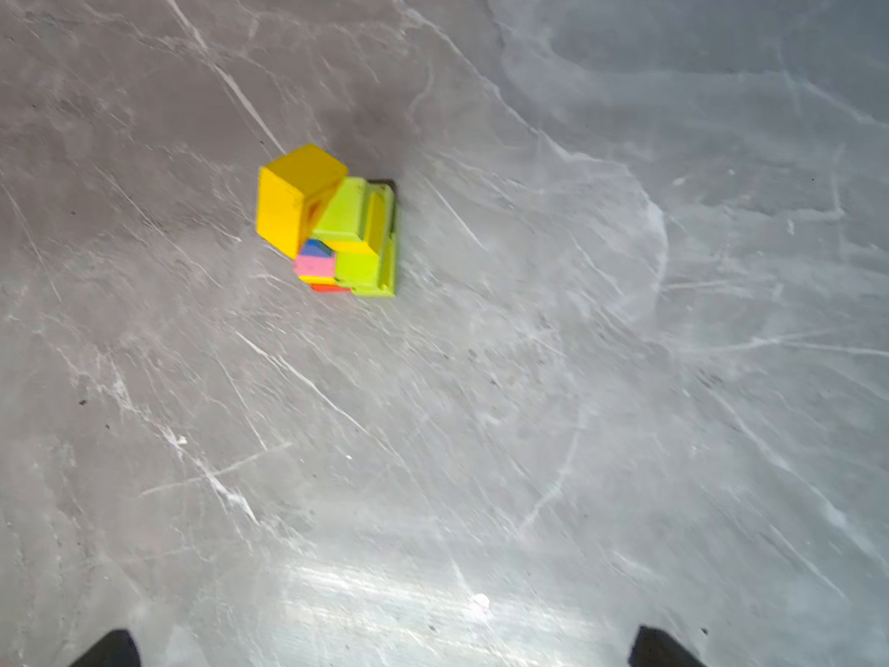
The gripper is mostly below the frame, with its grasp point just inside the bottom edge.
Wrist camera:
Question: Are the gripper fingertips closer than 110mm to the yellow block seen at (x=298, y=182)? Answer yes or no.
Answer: no

